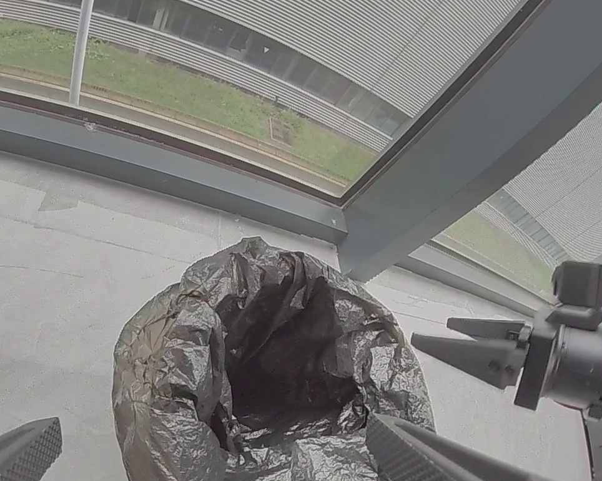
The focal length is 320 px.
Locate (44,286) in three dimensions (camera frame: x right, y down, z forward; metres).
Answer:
(-0.318, 0.056, 0.319)

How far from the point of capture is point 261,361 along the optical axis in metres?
0.301

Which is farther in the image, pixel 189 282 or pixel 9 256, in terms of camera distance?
pixel 9 256

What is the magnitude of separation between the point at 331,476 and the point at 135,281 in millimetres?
342

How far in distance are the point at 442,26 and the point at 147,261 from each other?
22.48 inches

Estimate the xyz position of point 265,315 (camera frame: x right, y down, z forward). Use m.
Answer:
(-0.027, 0.060, 0.254)

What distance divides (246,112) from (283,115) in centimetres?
6.2

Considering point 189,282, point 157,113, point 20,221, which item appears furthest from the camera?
point 157,113

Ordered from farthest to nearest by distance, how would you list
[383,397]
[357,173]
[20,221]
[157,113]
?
[357,173], [157,113], [20,221], [383,397]

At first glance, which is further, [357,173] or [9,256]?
[357,173]

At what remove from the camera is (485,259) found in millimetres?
1043

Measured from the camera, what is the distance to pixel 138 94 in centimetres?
45.3

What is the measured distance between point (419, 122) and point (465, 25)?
182mm

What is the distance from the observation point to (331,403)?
283mm

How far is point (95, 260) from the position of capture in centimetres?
38.2

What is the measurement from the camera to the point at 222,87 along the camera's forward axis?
479 mm

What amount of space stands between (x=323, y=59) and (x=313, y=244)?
1.135ft

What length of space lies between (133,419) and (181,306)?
0.225 ft

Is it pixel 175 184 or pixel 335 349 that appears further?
pixel 175 184

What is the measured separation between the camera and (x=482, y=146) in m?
0.466

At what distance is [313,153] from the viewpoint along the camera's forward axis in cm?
62.0

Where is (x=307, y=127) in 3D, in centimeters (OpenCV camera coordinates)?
(1.7, -19.9, 57.0)

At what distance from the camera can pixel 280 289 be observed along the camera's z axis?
9.57 inches
